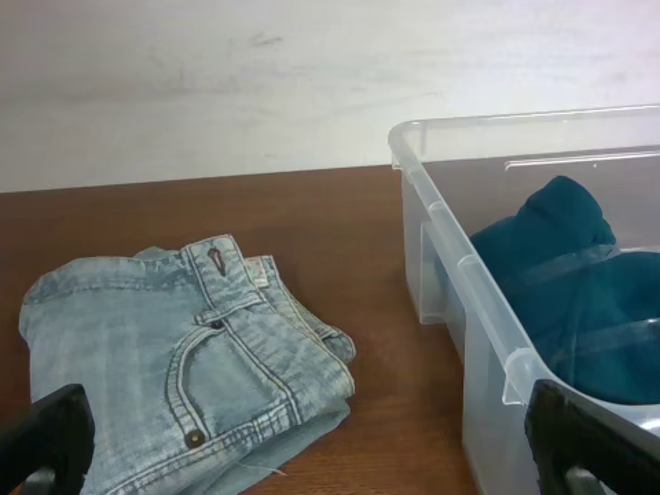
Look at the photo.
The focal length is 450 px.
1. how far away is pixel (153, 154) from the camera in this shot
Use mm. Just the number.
595
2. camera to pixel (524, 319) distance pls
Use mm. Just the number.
267
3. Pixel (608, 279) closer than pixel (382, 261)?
Yes
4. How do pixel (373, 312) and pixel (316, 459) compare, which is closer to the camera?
pixel (316, 459)
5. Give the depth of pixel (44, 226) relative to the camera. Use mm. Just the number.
522
